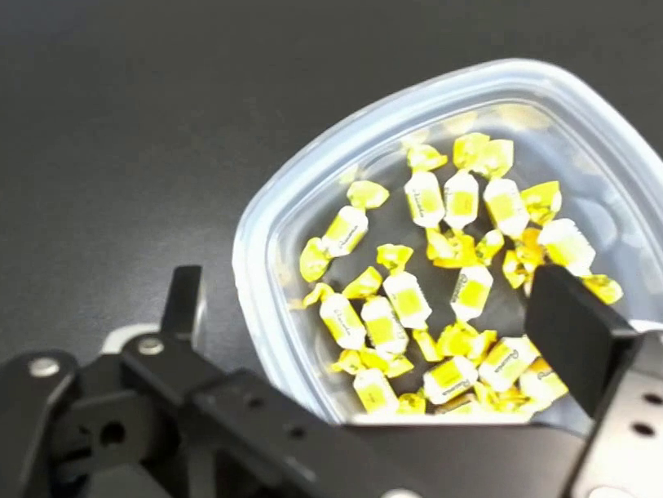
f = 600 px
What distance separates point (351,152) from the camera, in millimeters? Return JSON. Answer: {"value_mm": 267}
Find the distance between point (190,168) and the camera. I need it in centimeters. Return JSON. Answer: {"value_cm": 31.5}
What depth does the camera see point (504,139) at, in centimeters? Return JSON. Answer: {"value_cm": 28.4}
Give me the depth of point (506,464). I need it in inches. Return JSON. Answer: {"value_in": 3.6}
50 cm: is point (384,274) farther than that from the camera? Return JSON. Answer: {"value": false}
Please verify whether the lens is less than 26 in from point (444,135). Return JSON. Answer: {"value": true}
